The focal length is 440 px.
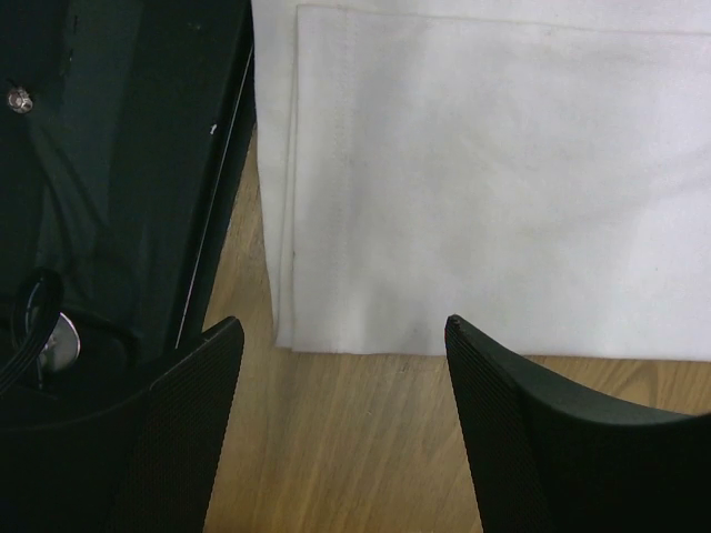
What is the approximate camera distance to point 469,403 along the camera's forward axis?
0.398 ft

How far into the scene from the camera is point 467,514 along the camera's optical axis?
0.657ft

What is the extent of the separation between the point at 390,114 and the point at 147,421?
5.20 inches

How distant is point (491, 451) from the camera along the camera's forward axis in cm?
10.0

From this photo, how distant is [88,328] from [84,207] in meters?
0.052

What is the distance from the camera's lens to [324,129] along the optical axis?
16.9 centimetres

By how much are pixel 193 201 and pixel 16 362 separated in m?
0.109

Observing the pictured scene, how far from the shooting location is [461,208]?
0.565 feet

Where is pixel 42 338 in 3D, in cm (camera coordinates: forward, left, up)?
(18.7, 13.7, -3.0)

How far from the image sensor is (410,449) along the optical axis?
0.639 ft

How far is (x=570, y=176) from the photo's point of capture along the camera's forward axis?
0.168 meters

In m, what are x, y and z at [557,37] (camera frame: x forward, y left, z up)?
(0.158, -0.073, 0.085)

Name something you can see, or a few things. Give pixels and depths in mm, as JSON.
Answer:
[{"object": "wood tabletop", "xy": [367, 443], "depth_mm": 195}, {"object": "black rail", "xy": [122, 167], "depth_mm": 176}]

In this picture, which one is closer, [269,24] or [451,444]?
[269,24]

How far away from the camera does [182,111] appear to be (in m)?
0.171

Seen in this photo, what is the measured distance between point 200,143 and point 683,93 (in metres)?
0.185

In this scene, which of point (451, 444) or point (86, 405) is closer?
point (86, 405)

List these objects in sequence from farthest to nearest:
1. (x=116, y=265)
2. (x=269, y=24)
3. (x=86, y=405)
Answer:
(x=116, y=265) > (x=269, y=24) > (x=86, y=405)
